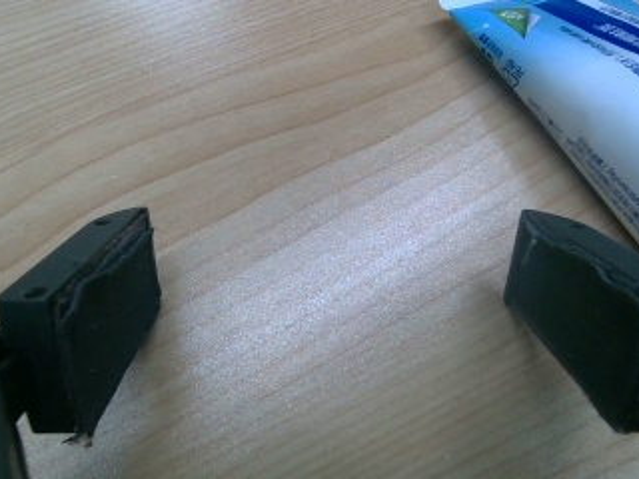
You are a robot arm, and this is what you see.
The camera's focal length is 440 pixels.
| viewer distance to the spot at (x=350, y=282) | 0.11 m |
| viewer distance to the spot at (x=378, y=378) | 0.10 m |
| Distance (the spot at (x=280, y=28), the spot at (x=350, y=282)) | 0.09 m |
